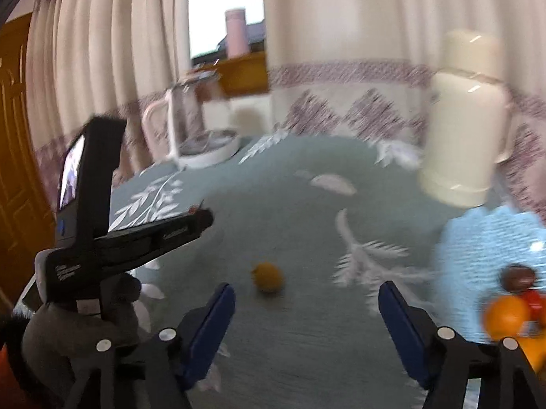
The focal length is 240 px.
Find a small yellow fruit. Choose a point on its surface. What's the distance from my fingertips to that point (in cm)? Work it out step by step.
Where the fingertips would meet: pixel (308, 287), depth ≈ 12.9 cm
Small yellow fruit: pixel (267, 277), depth ≈ 20.4 cm
Forward = object depth - fingertip depth = 20.4 - 12.9 = 7.5 cm
Right of the fingertips ≈ -3.5 cm
Down from the fingertips ≈ 1.2 cm
Total distance = √(forward² + right² + down²) = √(7.5² + (-3.5)² + 1.2²) = 8.4 cm
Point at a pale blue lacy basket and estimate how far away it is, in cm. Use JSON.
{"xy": [502, 233], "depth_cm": 19.3}
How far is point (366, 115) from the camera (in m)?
0.516
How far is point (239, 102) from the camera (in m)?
0.614
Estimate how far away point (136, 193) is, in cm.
38.6
